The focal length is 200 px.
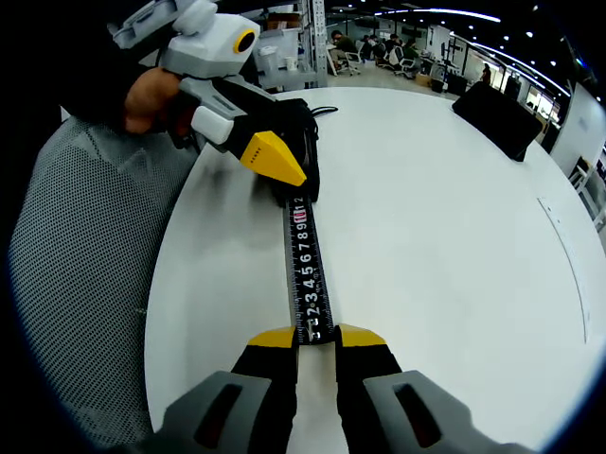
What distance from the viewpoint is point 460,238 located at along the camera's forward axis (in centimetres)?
15.5

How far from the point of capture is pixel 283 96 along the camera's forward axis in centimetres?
40.6

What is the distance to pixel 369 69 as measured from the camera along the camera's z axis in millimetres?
3444

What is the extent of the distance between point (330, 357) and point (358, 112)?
1.231 ft

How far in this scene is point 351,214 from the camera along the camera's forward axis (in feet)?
0.59

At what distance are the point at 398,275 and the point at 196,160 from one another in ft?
1.08

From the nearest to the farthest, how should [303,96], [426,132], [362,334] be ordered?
[362,334], [426,132], [303,96]

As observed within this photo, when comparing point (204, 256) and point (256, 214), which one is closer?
point (204, 256)

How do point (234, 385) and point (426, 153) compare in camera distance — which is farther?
point (426, 153)

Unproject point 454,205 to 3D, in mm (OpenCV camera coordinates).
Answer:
(158, -30, 178)

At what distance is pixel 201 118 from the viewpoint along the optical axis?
117 millimetres

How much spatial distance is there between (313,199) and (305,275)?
0.08m

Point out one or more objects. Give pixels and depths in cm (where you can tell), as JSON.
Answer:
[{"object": "case", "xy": [301, 142], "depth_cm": 14.8}, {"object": "grey mesh chair", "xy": [86, 285]}, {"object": "numbered blade", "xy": [303, 266], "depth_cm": 13.4}]

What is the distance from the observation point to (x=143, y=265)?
168mm

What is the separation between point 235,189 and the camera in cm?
21.3

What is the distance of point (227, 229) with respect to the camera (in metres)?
0.18

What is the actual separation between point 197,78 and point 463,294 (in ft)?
0.96

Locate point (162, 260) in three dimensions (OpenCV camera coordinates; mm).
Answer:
(-153, 29, 165)
